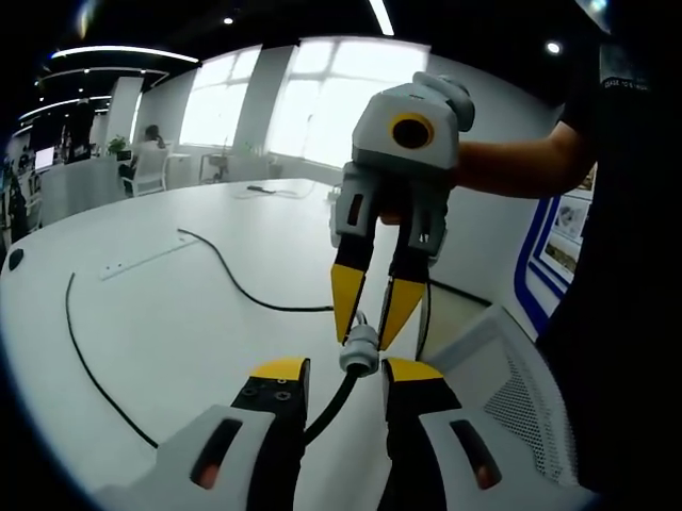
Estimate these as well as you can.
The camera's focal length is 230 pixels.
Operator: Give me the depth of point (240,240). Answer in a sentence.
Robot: The distance between the lens and point (240,240) is 58 cm.
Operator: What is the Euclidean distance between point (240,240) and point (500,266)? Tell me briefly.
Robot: Straight-line distance, point (240,240) to point (500,266): 256 cm.
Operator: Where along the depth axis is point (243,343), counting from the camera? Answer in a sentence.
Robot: From the viewpoint of this photo, point (243,343) is 29 cm away.
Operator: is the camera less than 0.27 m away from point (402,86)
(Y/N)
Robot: Y
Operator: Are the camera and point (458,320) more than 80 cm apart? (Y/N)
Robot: Y
